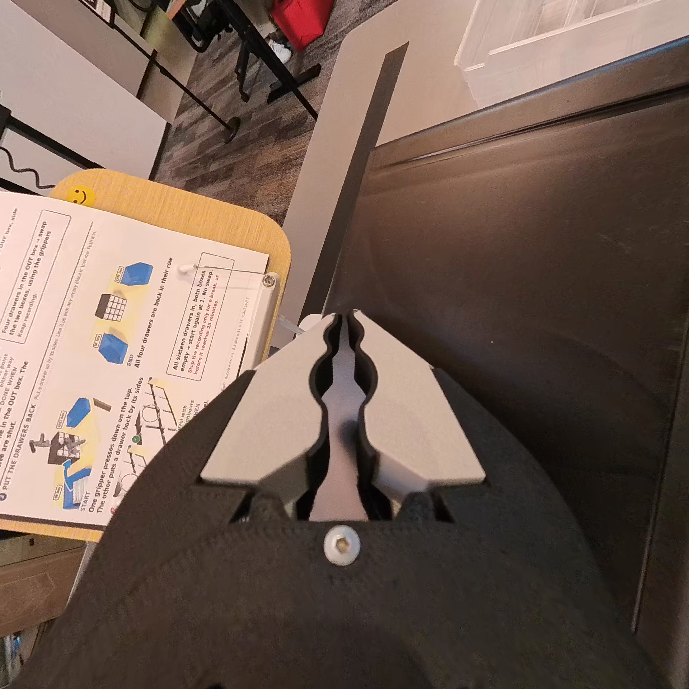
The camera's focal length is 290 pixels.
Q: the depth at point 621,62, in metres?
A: 0.11 metres
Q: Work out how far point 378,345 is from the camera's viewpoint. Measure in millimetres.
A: 106 millimetres
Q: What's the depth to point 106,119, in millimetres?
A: 3300 millimetres
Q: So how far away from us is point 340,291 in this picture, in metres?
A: 0.17 metres
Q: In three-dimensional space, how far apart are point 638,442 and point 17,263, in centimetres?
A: 44 centimetres
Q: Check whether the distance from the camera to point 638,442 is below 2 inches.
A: nope
